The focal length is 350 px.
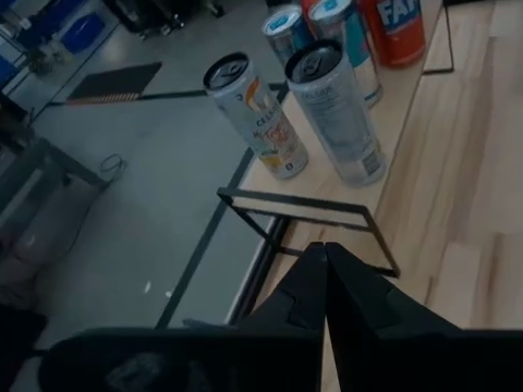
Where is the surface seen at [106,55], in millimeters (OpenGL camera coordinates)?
(-1831, 1675, -4363)

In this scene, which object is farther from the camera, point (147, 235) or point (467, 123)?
point (147, 235)

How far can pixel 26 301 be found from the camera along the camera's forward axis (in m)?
2.297

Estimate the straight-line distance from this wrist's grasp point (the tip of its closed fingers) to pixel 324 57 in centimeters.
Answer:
23.7

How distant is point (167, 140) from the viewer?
262.2cm

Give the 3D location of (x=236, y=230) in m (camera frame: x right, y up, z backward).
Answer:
(-0.119, -0.174, -1.801)

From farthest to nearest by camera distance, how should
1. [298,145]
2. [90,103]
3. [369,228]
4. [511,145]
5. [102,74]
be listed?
[102,74], [90,103], [511,145], [298,145], [369,228]

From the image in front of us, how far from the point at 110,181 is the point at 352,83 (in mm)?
2659

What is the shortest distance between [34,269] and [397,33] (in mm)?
2756

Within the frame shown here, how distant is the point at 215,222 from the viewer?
75.18 inches

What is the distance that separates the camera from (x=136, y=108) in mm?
3174

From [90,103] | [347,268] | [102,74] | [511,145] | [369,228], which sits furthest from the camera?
[102,74]

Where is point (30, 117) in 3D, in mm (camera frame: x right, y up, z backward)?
(-2700, 930, -4398)

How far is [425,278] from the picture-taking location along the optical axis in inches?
17.36

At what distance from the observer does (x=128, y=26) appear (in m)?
4.051

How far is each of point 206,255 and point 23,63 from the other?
454.5cm

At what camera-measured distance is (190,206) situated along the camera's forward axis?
2089 mm

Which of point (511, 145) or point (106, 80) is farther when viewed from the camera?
point (106, 80)

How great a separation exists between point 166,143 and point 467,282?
2.425 metres

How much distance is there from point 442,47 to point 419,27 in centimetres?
27.7

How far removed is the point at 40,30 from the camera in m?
4.578

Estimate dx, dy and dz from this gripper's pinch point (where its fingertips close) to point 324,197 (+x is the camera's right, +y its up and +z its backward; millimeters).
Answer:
(54, 18, -299)

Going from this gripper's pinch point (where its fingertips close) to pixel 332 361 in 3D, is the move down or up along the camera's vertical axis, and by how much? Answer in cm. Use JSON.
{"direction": "down", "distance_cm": 19.4}

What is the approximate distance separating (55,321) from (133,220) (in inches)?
27.73

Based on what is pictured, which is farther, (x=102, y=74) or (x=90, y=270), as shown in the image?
(x=102, y=74)

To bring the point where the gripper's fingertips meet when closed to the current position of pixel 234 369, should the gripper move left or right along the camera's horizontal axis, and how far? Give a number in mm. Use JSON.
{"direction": "left", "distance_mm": 23}

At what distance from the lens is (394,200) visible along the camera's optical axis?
1.717 feet
